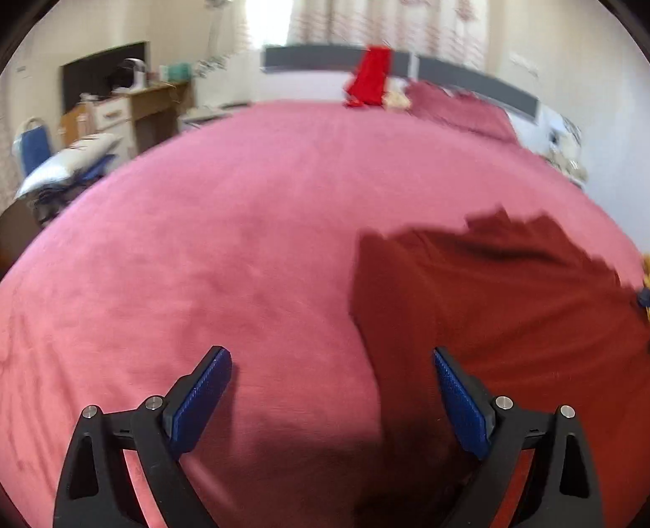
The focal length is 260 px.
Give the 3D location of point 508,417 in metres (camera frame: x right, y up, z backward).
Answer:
(0.058, -0.048, -0.056)

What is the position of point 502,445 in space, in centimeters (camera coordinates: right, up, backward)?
(4.8, -4.8, -4.4)

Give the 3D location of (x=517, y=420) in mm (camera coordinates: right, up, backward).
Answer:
(60, -48, -52)

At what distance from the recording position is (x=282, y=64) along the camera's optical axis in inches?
51.75

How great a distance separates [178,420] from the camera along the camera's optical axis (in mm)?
59

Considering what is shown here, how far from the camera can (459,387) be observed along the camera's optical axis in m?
0.077

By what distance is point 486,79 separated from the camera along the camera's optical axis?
1180mm

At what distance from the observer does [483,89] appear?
1.222 metres

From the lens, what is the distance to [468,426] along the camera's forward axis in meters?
0.064

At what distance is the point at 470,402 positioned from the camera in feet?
0.222

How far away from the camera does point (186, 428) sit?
6.3cm

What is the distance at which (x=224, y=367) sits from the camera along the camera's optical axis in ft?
0.339
